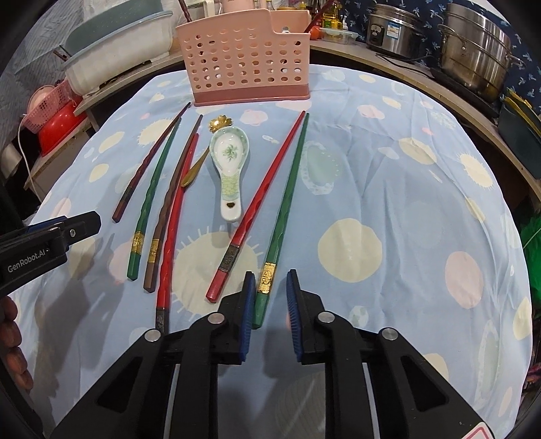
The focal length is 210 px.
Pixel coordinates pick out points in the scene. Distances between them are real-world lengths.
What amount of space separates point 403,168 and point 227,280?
0.612 ft

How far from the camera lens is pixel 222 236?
0.147 metres

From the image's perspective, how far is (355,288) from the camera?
121 millimetres

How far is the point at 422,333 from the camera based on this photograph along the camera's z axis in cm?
9.7

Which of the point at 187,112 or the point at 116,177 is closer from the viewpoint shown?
the point at 116,177

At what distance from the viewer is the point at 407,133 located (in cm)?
20.8

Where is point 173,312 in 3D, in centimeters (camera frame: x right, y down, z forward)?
(-6.3, 5.5, 11.6)

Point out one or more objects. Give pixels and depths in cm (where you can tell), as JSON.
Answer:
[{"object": "blue spotted cloth", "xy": [388, 188], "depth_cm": 15.9}, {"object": "pink perforated utensil holder", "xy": [248, 60], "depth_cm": 21.9}, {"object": "red chopstick", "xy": [257, 201], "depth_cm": 16.0}, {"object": "white ceramic spoon", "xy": [230, 168], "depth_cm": 17.6}, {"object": "rice cooker", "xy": [392, 30]}, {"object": "gold spoon", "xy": [194, 172], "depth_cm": 18.3}]

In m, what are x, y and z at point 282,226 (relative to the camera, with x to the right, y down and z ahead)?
(0.008, -0.001, 0.146)

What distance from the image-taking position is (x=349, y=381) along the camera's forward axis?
0.151ft

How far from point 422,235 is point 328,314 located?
0.115 metres

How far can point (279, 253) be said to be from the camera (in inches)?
5.35

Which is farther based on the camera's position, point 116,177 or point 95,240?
point 116,177

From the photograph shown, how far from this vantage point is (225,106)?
0.263m

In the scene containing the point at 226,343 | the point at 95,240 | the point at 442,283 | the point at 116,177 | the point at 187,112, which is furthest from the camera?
the point at 187,112

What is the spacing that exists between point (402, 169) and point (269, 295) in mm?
167

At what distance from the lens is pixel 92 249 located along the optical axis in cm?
14.3

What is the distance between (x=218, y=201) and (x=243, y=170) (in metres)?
0.039
